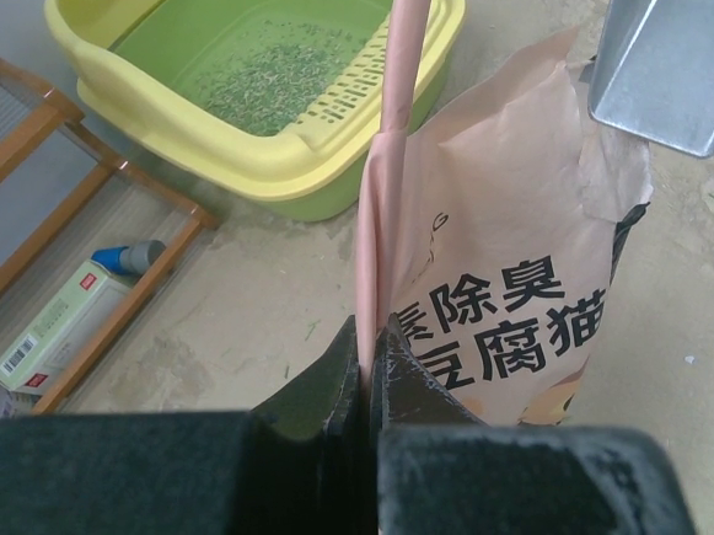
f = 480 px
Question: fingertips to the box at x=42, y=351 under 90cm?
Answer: yes

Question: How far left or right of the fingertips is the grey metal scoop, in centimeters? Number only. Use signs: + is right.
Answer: +11.8

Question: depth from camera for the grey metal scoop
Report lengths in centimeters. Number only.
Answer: 17.5

